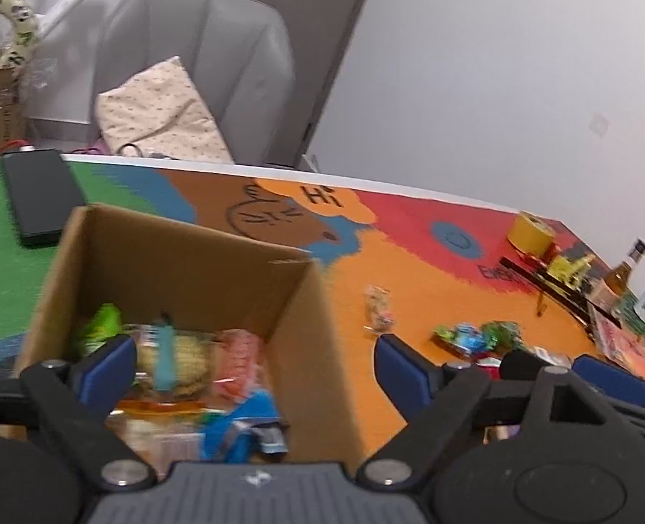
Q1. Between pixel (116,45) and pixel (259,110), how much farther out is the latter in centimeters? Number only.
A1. 18.8

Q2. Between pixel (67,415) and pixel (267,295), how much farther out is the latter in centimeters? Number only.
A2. 23.7

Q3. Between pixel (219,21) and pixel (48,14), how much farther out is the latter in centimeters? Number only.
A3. 27.3

